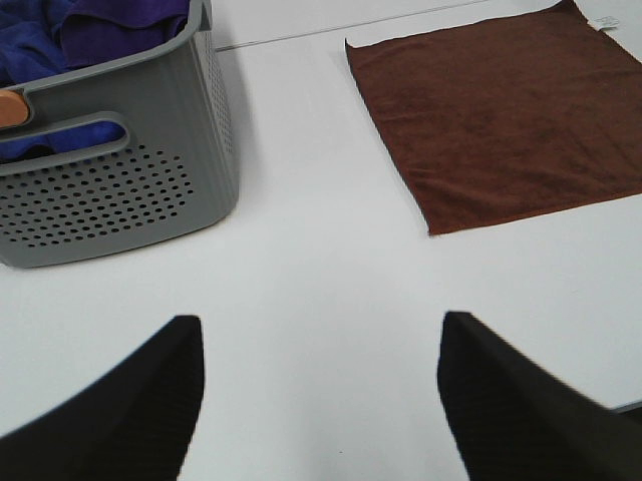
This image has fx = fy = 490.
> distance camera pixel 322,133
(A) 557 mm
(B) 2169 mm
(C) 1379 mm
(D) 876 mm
(A)
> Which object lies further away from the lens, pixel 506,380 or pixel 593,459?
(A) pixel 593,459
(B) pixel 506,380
(B)
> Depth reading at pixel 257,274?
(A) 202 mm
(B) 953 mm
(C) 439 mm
(C)
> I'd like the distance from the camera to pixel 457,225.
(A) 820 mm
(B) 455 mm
(B)
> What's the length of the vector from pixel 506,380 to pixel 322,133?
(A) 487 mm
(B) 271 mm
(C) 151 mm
(A)
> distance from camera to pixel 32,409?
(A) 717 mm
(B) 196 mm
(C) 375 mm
(C)
